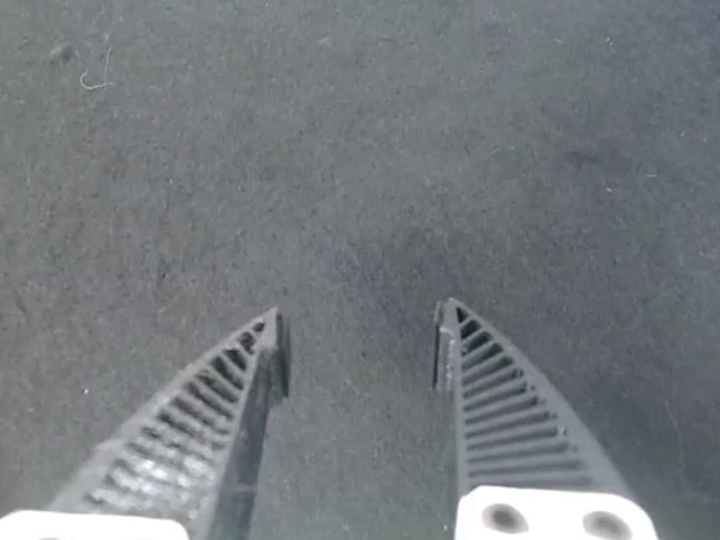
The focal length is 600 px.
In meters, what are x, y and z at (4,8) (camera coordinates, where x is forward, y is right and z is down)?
(0.245, -0.150, -0.110)

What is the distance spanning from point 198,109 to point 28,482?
13.7cm

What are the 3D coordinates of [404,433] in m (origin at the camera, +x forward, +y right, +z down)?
(0.180, 0.013, 0.049)

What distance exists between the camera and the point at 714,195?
0.19m

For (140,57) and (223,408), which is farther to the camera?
(140,57)

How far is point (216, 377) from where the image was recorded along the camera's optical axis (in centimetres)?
10.9

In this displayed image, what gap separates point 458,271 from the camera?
0.19 metres

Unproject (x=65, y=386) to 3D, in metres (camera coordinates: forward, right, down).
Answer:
(0.191, -0.094, 0.037)

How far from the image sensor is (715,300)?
18.2cm

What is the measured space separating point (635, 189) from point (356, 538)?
0.14m

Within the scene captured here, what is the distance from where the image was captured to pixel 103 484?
0.09 m

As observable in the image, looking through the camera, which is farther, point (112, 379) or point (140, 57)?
point (140, 57)

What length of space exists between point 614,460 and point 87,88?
22.3 cm

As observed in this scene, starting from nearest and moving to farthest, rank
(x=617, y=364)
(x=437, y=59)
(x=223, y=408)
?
(x=223, y=408)
(x=617, y=364)
(x=437, y=59)

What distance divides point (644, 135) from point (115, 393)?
7.55 inches

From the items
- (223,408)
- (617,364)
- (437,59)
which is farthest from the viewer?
(437,59)

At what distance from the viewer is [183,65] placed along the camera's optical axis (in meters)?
0.23

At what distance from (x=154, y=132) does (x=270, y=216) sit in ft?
0.19

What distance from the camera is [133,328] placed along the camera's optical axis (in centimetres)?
19.5

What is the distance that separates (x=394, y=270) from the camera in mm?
195

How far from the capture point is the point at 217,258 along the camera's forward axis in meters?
0.20

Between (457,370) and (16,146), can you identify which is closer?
(457,370)

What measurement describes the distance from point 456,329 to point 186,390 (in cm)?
5.4
